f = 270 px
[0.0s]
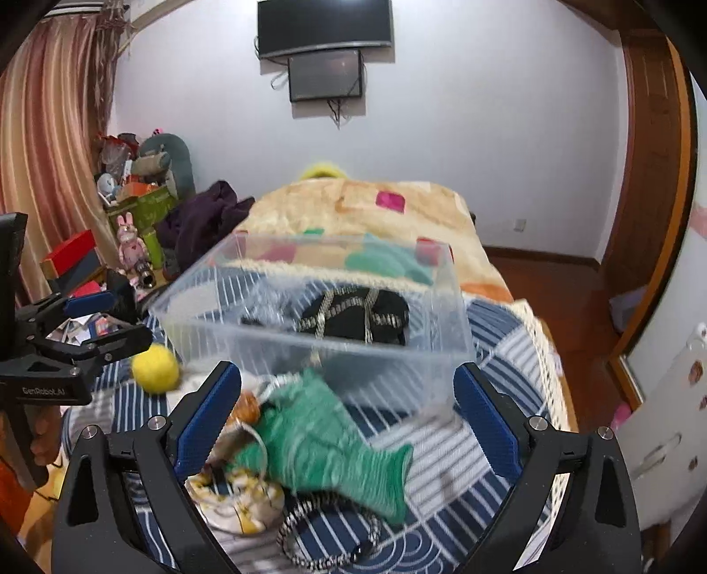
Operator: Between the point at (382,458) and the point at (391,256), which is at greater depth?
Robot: My answer is the point at (391,256).
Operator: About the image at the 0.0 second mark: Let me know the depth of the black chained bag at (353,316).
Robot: Maybe 228 millimeters.
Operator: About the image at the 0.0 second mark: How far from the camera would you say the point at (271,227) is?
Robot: Approximately 702 millimeters.
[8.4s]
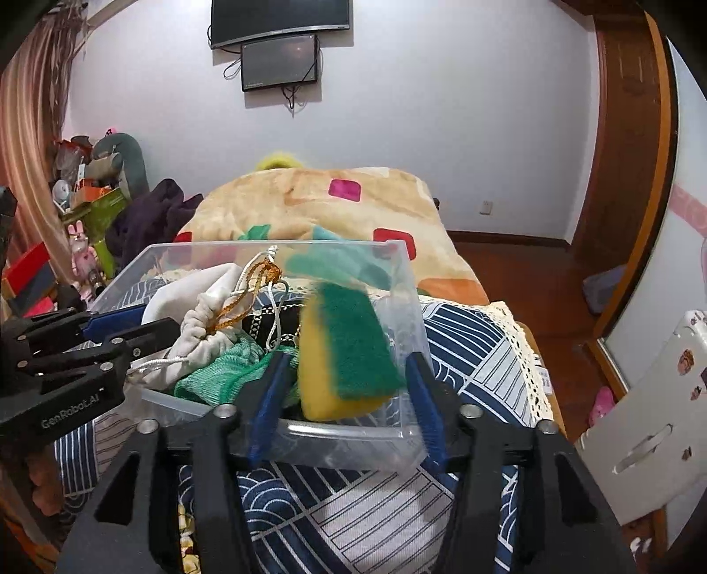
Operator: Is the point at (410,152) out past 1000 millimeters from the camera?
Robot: yes
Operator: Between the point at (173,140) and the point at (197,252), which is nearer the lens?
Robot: The point at (197,252), by the look of it.
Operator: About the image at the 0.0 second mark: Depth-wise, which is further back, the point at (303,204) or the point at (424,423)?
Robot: The point at (303,204) is the more distant one.
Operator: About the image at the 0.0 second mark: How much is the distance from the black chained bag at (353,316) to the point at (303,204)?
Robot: Around 613 millimeters, point to point.
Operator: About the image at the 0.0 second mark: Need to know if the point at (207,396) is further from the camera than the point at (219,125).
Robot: no
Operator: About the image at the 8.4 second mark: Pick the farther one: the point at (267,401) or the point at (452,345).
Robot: The point at (452,345) is the more distant one.
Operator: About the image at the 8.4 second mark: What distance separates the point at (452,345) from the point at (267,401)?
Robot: roughly 172 millimeters
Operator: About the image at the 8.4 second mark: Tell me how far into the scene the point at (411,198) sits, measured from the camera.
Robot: 696 millimeters.
